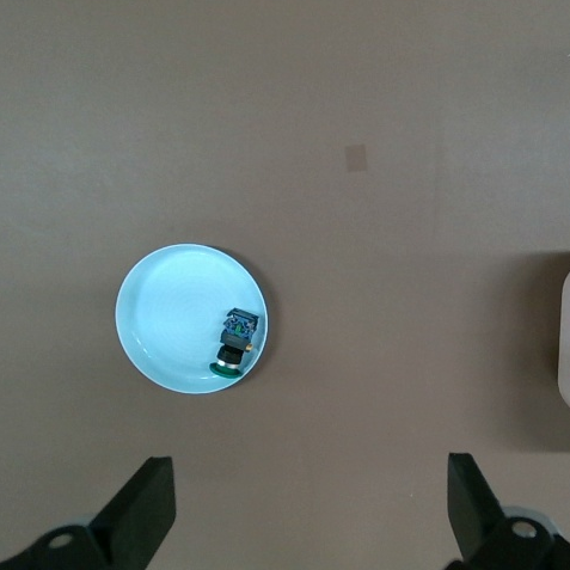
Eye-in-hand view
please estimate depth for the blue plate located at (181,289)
about 56.6 centimeters
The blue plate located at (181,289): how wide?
about 18.3 centimeters
